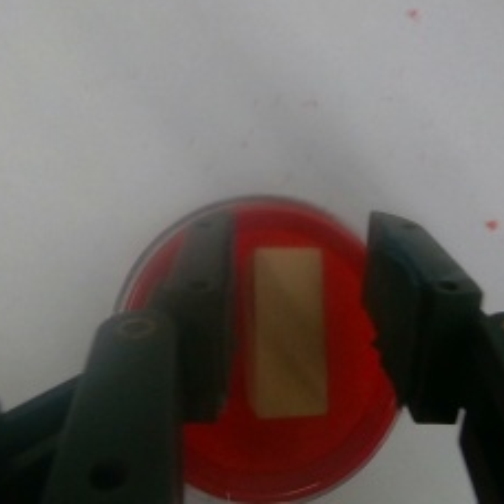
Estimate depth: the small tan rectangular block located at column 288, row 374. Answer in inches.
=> That's 4.8 in.
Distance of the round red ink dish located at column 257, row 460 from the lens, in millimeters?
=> I'd say 122 mm.
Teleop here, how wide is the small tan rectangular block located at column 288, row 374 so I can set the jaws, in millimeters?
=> Just about 19 mm.
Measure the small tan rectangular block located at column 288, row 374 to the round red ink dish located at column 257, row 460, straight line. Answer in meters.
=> ~0.023 m
